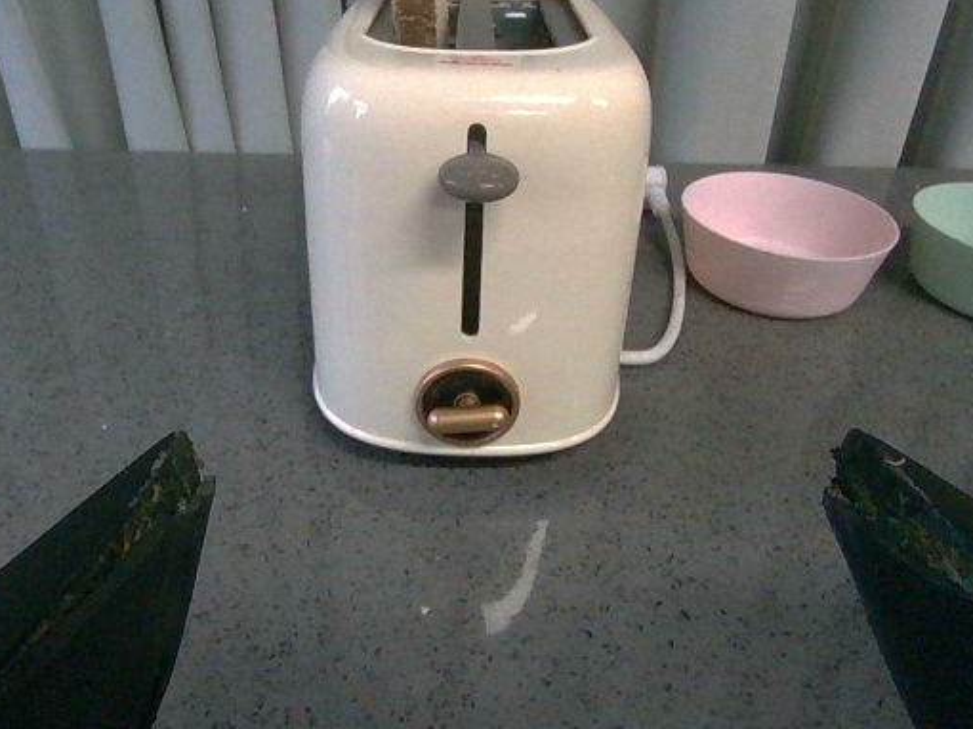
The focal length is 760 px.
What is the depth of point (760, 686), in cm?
22.9
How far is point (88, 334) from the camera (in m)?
0.384
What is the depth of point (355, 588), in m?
0.256
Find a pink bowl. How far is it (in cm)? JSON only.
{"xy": [762, 256], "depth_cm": 38.6}
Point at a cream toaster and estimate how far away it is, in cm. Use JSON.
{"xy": [477, 165], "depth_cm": 21.6}
